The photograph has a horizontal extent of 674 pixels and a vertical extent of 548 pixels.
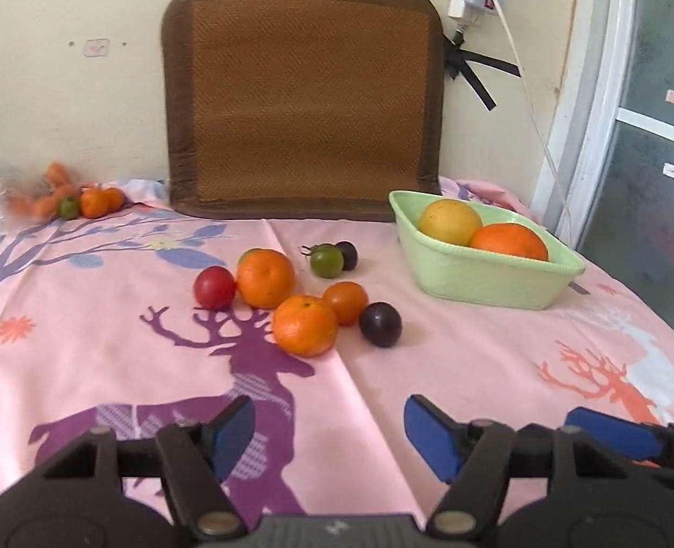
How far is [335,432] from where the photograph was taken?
18.9 cm

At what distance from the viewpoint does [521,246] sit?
0.316 meters

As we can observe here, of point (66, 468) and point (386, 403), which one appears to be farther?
point (386, 403)

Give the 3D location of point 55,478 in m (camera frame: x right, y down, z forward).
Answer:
(-0.064, 0.044, 0.064)

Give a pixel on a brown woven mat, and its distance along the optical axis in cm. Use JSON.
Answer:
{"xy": [303, 99], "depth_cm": 49.9}

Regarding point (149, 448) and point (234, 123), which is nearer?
point (149, 448)

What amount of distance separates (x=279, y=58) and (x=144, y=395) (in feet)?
1.467

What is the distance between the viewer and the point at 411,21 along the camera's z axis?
1.567ft

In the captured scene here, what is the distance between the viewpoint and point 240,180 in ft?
1.723

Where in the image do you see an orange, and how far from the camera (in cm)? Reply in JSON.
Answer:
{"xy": [510, 241], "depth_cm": 31.9}

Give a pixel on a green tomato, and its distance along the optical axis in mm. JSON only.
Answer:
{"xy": [327, 260], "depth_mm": 328}

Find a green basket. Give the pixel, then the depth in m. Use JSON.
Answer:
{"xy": [482, 280], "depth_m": 0.313}

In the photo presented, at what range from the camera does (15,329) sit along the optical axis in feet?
0.686

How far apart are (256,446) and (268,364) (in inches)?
2.37

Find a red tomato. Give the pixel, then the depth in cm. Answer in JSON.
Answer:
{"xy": [215, 287], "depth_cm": 26.2}

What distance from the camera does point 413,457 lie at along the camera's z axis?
18.2 cm

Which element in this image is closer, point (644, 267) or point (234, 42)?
point (234, 42)

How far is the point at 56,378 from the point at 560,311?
415mm

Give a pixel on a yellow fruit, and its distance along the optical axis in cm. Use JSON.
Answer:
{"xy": [450, 222], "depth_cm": 36.1}

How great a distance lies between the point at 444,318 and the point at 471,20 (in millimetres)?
465

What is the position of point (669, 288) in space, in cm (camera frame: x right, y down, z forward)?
(50.9, 0.8, 45.3)

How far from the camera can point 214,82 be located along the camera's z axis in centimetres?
45.9

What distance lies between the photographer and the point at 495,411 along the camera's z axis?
21.7cm
